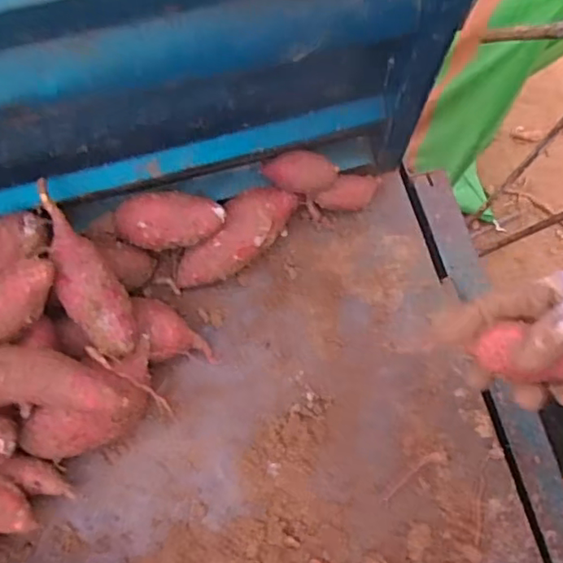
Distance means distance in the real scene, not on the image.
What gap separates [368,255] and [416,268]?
4.8 cm

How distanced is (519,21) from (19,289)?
0.538 meters

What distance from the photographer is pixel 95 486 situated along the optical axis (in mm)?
506

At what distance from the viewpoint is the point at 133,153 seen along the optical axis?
0.463m

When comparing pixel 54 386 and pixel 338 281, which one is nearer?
pixel 54 386

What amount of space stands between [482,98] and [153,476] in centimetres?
60.0

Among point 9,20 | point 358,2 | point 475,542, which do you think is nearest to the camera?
point 9,20

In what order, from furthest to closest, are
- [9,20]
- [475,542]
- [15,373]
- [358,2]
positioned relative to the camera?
1. [475,542]
2. [15,373]
3. [358,2]
4. [9,20]

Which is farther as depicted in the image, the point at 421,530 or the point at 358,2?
the point at 421,530

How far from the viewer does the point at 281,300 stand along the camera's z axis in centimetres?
55.4

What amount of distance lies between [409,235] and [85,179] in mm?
304

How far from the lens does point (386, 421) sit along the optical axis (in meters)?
0.521

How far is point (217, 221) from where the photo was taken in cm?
49.5

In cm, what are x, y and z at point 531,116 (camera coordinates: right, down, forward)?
(55.9, -36.8, 130.2)

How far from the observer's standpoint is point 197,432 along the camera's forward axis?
20.42 inches

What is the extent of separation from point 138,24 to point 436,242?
1.209 feet

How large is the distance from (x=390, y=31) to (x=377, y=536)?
401 mm

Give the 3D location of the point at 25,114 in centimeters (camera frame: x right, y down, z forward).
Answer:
(-16.9, -11.0, 38.5)

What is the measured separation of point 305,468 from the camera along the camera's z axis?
511 mm

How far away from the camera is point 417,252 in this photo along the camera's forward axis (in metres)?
0.566

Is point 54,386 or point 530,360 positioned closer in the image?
point 530,360

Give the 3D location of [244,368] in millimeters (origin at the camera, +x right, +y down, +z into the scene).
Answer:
(-34, 81, 540)

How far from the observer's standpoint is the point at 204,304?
548mm
